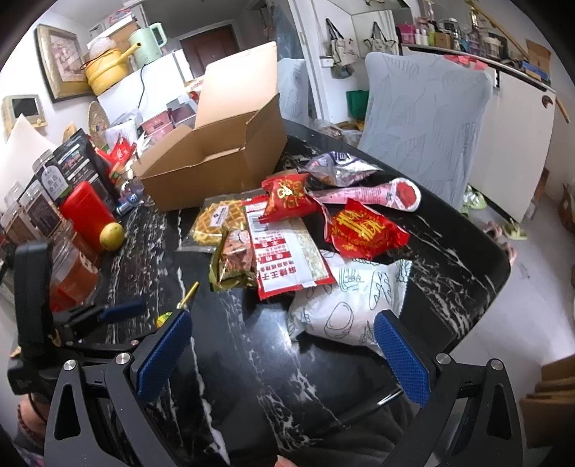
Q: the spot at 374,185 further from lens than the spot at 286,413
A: yes
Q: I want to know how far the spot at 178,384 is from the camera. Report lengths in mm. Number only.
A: 170
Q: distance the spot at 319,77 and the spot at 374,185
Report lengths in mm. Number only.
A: 1960
